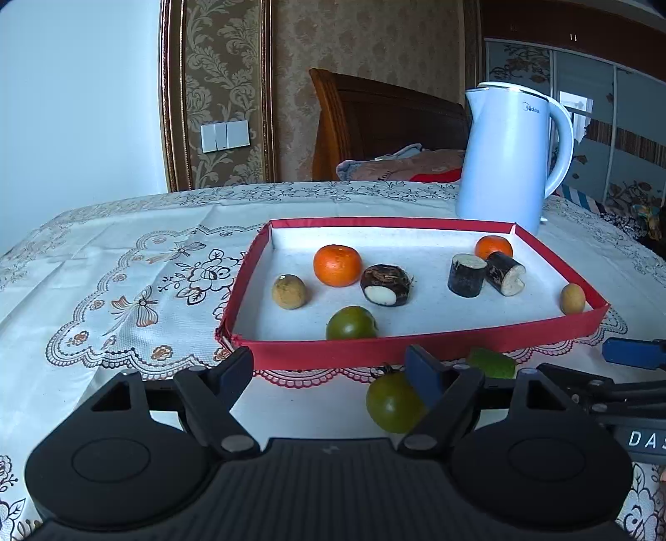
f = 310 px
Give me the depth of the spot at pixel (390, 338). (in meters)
Roughly 0.180 m.
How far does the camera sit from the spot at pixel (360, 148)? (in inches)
Roughly 49.9 in.
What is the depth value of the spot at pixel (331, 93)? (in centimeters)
Roughly 110.7 cm.
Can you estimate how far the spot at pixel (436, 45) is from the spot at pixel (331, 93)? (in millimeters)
Roughly 1378 mm.
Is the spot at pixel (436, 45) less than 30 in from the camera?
No.
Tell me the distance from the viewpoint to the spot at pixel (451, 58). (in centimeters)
Roughly 193.8 cm.
